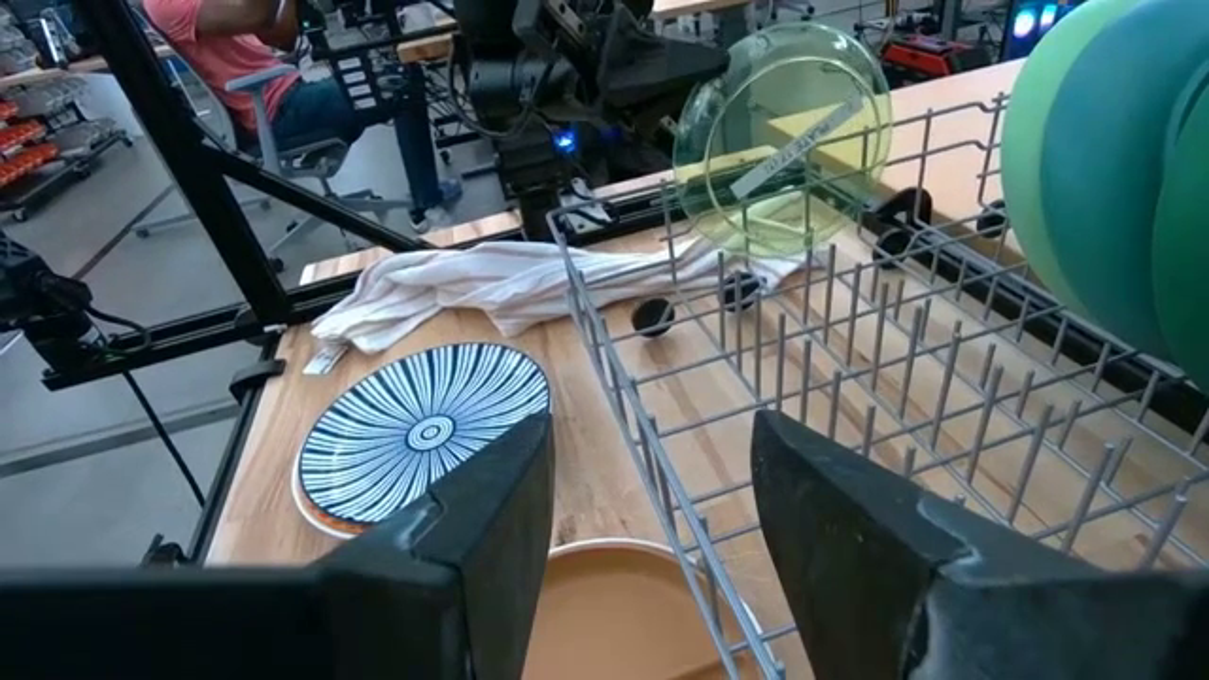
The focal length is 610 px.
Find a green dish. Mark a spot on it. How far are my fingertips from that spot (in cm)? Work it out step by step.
Where the fingertips would meet: pixel (665, 445), depth ≈ 10.9 cm
Green dish: pixel (1181, 244), depth ≈ 31.9 cm
Forward = object depth - fingertip depth = 31.9 - 10.9 = 21.0 cm
Right of the fingertips ≈ 29.2 cm
Down from the fingertips ≈ -6.9 cm
Distance = √(forward² + right² + down²) = √(21.0² + 29.2² + (-6.9)²) = 36.6 cm
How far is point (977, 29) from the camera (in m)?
3.42
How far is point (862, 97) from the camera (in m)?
0.36
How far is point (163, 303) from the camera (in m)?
2.65
